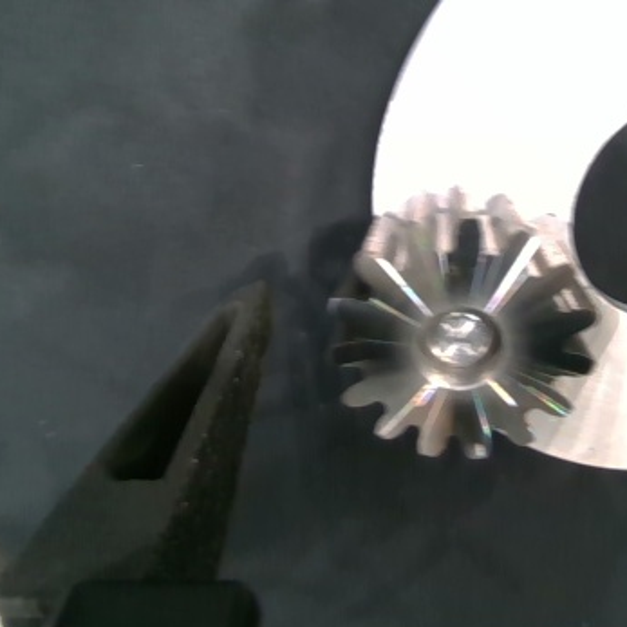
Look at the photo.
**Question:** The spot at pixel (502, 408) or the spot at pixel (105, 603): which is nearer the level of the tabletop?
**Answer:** the spot at pixel (502, 408)

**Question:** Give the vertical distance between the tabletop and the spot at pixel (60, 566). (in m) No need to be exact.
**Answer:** 0.09 meters

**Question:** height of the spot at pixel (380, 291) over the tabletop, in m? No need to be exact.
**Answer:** 0.03 meters

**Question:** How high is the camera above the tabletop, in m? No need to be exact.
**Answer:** 0.14 meters

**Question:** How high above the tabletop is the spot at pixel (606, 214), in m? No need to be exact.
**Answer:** 0.00 meters

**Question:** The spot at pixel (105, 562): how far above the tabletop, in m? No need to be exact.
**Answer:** 0.09 meters

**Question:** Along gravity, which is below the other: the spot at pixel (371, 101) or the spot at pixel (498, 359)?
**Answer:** the spot at pixel (371, 101)

